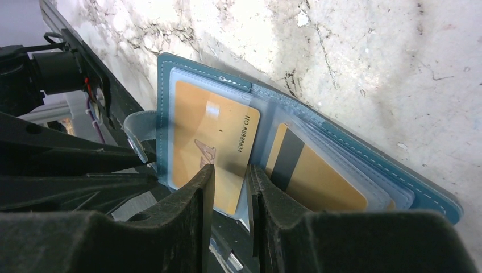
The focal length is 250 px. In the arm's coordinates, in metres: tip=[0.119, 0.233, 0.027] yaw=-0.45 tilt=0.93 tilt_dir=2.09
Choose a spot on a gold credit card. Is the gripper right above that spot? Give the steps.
Gold credit card: pixel (216, 121)
Going straight down, the gripper lands at: (235, 166)
Gap right in the picture ≈ -0.012 m
Gap up in the picture ≈ 0.027 m
Picture right, in the arm's axes = (cos(yaw), sin(yaw)) = (cos(-0.45), sin(-0.45)) = (0.900, -0.435)
Picture up, in the arm's axes = (-sin(yaw), cos(yaw)) = (0.435, 0.900)
Move = gap right × picture right + gap up × picture up = -0.012 × (0.900, -0.435) + 0.027 × (0.435, 0.900) = (0.001, 0.030) m
Target = tip + move = (0.119, 0.233) + (0.001, 0.030) = (0.120, 0.263) m
Distance to move = √(0.001² + 0.030²) = 0.030 m
Lined up (within 0.02 m)? 0.030 ≥ 0.02, so no
